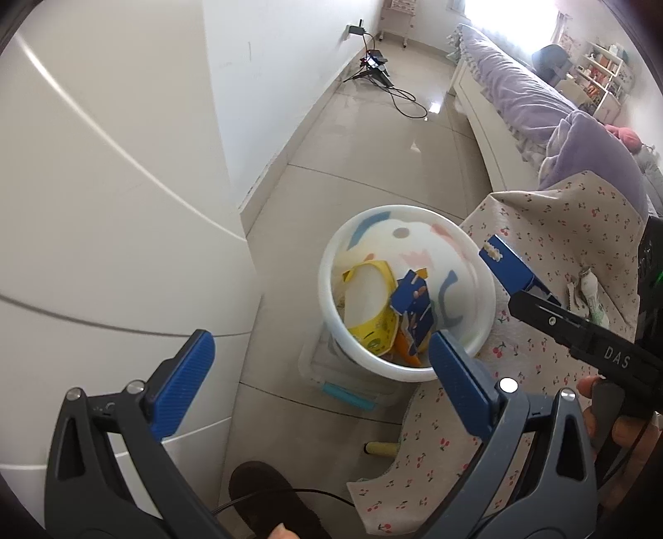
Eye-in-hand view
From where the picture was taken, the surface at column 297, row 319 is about 20.2 in away.
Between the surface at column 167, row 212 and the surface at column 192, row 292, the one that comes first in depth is the surface at column 167, row 212.
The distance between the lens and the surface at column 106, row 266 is 3.9 in.
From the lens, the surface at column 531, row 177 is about 18.4 in away.
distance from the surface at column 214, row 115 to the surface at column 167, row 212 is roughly 3.5 in
